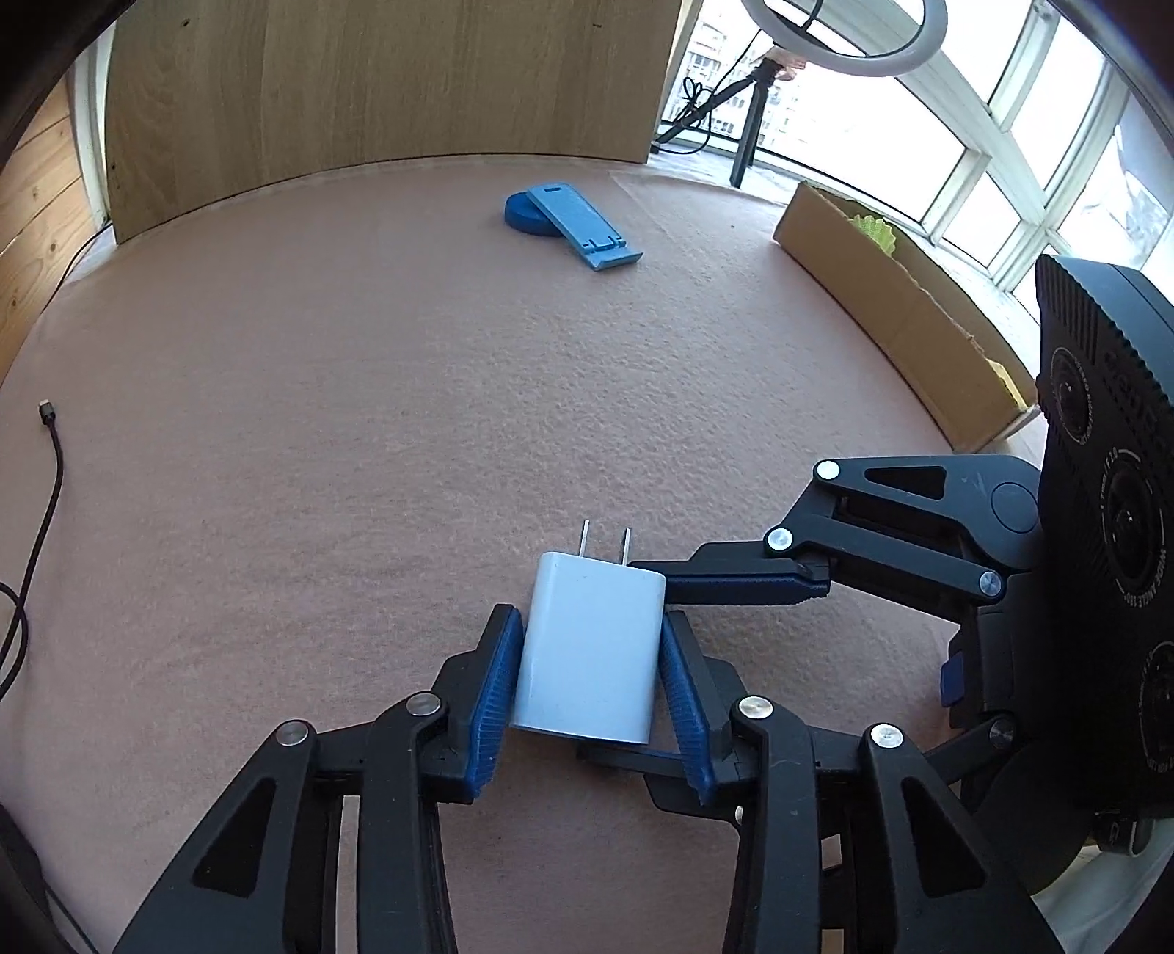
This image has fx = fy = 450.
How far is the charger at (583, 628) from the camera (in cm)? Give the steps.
Real size: about 3.3 cm
Endpoints: (528, 623), (660, 637)
Size in pixels = sqrt((660 - 528)^2 + (637 - 623)^2) = 133 px
Distance from the camera = focal length * real size / size in pixels = 450 * 3.3 / 133 = 11.2 cm
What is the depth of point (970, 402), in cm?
21.7
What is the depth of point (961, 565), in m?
0.08
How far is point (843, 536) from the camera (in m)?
0.11
